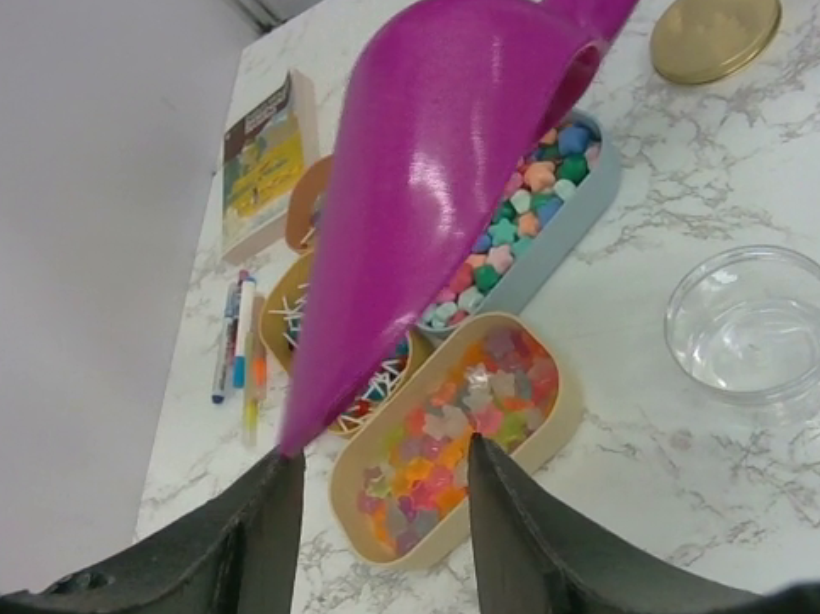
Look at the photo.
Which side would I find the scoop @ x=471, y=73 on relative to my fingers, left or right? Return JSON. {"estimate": "right"}
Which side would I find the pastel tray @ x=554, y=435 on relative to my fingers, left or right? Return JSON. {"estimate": "right"}
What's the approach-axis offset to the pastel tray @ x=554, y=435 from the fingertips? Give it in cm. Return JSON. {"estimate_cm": 15.5}
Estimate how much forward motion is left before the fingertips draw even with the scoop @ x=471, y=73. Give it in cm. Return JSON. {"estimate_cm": 4.4}
